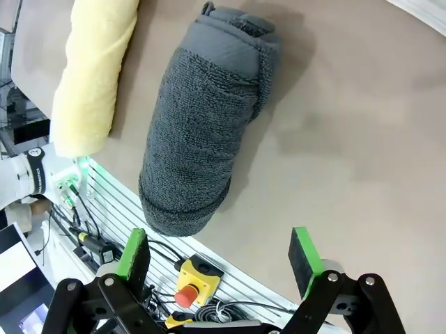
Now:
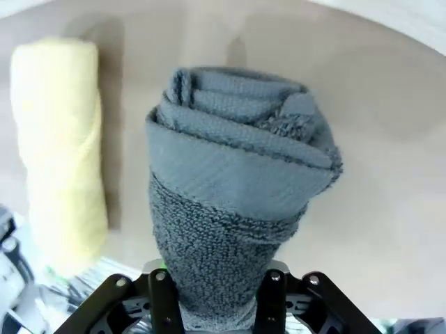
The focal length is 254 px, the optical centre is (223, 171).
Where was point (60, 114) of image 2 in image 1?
[100, 19]
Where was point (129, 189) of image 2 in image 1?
[136, 101]
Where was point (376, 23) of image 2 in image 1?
out of view
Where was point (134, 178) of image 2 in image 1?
[142, 92]
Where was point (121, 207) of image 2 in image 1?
[126, 116]
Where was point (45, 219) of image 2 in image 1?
[62, 100]
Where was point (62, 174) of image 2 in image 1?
[86, 63]
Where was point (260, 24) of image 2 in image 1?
out of view
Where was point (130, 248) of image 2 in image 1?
[122, 159]
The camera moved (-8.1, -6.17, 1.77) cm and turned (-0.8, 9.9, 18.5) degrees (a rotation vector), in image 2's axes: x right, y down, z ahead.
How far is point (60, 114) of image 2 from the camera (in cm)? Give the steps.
Match in image 1: (100, 19)
Lens distortion: too large to triangulate
Depth by eye: about 15.6 cm
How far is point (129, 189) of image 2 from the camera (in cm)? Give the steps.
Match in image 1: (136, 101)
Lens distortion: too large to triangulate
Depth by eye: about 24.8 cm
